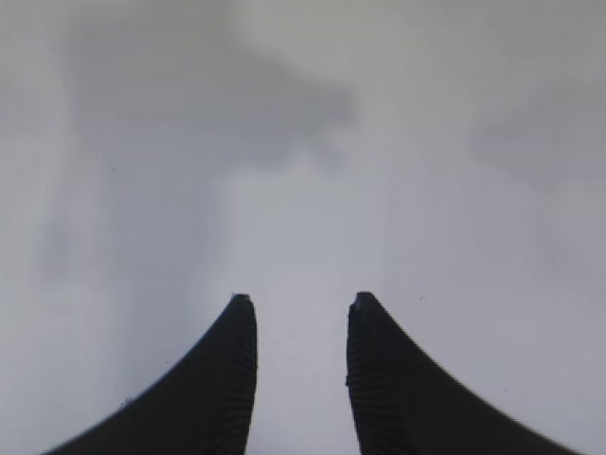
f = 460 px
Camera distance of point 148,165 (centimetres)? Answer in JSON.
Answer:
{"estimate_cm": 28.2}
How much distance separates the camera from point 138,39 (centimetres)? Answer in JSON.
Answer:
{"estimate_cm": 27.7}
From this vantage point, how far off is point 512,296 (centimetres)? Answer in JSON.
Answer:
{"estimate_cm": 30.5}
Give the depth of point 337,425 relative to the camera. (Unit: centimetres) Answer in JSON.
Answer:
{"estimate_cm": 30.0}
